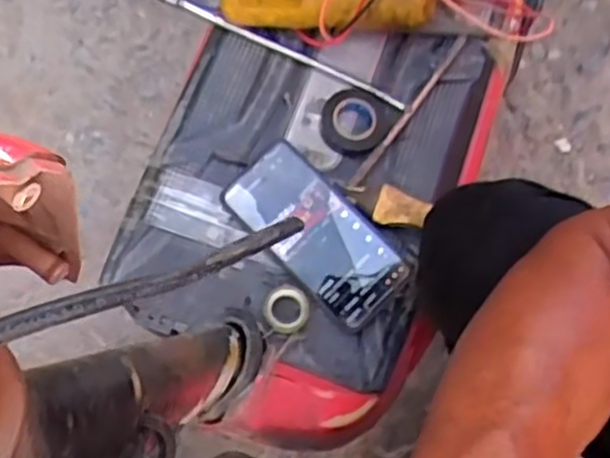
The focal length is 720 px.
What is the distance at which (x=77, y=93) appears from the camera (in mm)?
1071

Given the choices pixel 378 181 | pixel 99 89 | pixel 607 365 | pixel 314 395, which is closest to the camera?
pixel 607 365

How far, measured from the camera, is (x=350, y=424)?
0.582m

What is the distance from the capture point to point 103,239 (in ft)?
3.312

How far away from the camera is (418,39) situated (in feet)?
2.215

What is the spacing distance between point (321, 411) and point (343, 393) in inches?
0.91

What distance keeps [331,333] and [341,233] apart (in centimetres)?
8.3

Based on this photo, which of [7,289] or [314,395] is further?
[7,289]

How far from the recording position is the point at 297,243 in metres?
0.612

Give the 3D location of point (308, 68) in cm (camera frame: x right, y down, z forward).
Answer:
(0.4, -15.0, 67.4)

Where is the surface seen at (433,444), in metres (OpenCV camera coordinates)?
(0.054, 0.091, 0.302)

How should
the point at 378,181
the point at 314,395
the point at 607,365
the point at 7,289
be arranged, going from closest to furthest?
the point at 607,365
the point at 314,395
the point at 378,181
the point at 7,289

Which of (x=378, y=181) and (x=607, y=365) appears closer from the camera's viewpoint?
(x=607, y=365)

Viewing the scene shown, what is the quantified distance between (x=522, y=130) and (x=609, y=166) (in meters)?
0.135

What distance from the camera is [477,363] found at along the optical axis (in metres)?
0.332

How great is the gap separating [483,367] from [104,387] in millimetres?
173

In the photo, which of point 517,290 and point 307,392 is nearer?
point 517,290

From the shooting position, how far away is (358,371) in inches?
23.31

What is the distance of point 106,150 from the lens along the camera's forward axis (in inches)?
41.33

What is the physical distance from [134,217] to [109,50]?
56.6 cm

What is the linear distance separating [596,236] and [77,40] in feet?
3.033

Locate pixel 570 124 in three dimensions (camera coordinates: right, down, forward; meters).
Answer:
(0.393, -0.154, 1.064)

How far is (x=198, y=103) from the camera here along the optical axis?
0.651 m
